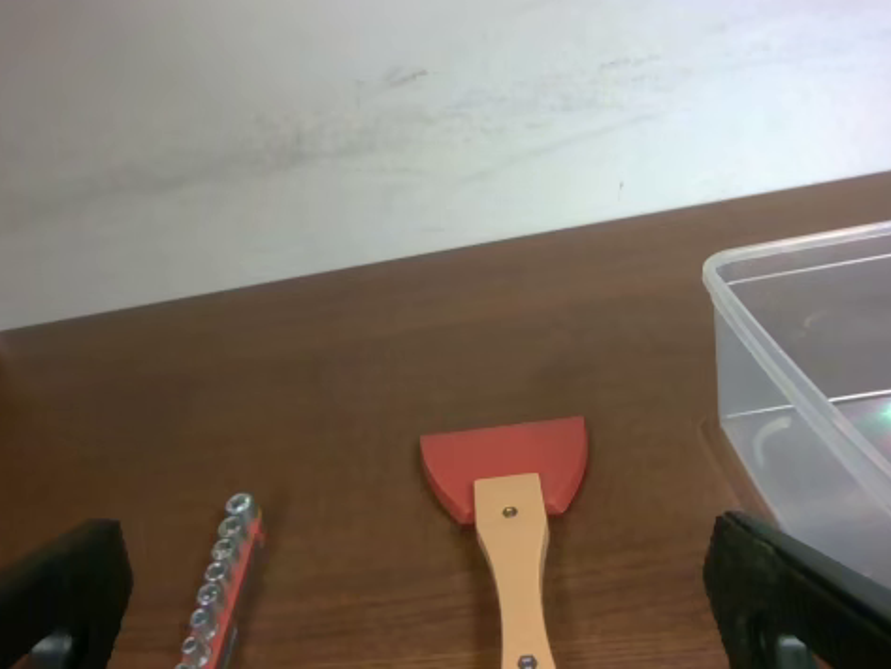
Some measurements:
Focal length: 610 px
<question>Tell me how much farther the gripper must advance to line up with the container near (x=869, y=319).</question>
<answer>208 mm</answer>
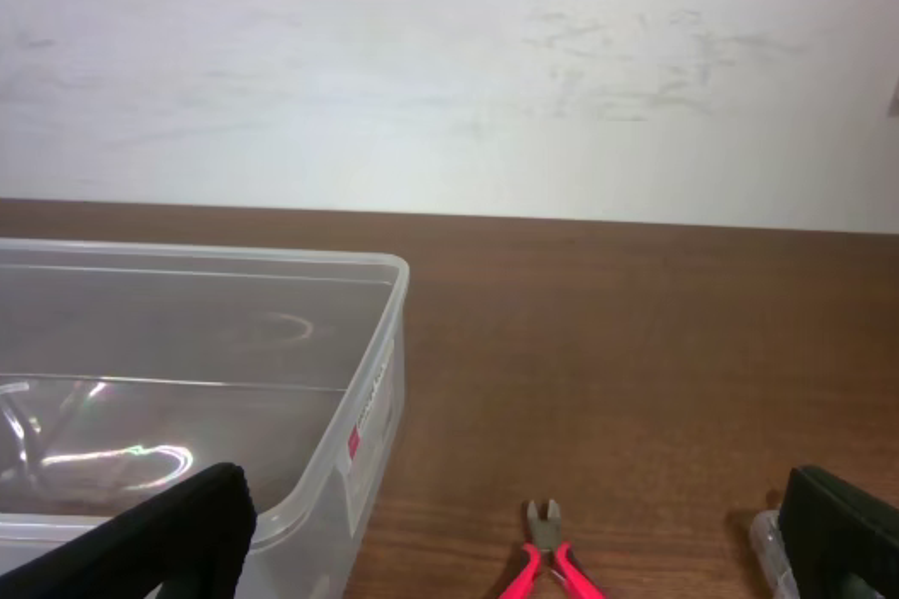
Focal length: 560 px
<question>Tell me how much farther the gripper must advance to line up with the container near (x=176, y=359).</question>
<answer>237 mm</answer>
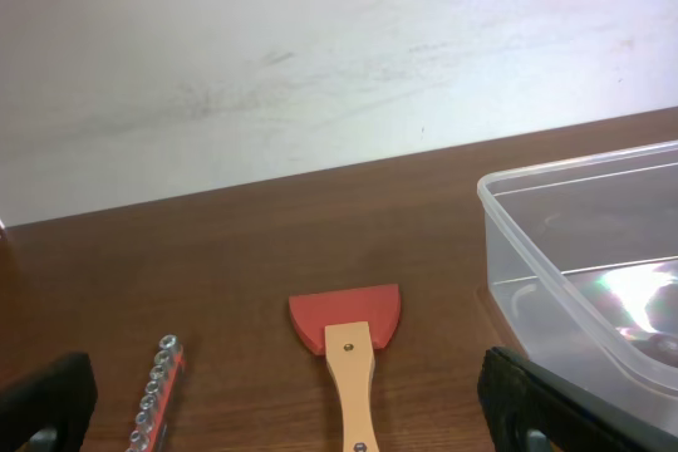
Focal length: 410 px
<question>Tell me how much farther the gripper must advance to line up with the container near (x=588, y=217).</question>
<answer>207 mm</answer>
